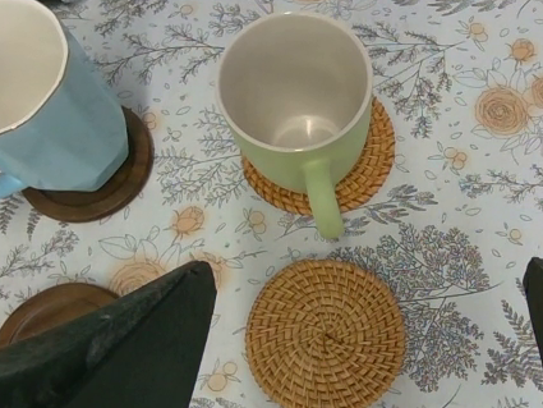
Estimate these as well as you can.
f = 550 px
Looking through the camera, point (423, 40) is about 407 mm away.
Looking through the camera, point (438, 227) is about 360 mm away.
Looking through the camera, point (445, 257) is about 354 mm away.
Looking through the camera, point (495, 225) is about 355 mm away.
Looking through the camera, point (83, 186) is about 373 mm away.
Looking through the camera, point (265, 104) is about 345 mm away.
